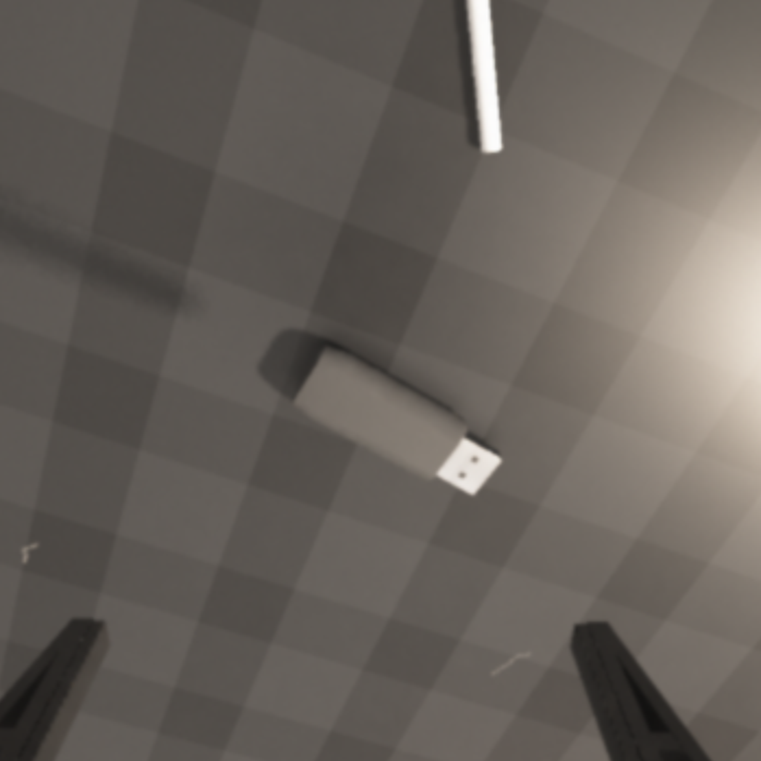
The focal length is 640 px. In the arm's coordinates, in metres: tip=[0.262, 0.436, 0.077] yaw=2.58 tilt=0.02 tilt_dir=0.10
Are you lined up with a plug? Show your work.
Plug: at (393, 419)
Where the gripper would land: (357, 435)
Error right in the picture: about 0.008 m
Error up in the picture: about 0.005 m
Picture right, in the arm's axes = (cos(yaw), sin(yaw)) = (cos(2.58), sin(2.58)) = (-0.846, 0.533)
Picture up, in the arm's axes = (-sin(yaw), cos(yaw)) = (-0.533, -0.846)
Move = error right * picture right + error up * picture up = 0.008 * (-0.846, 0.533) + 0.005 * (-0.533, -0.846) = (-0.009, 0.000) m
Target = tip + move = (0.262, 0.436) + (-0.009, 0.000) = (0.253, 0.436) m
Length of the move = sqrt((-0.009)^2 + 0.000^2) = 0.009 m
Lined up (within 0.02 m)? 0.009 < 0.02, so yes
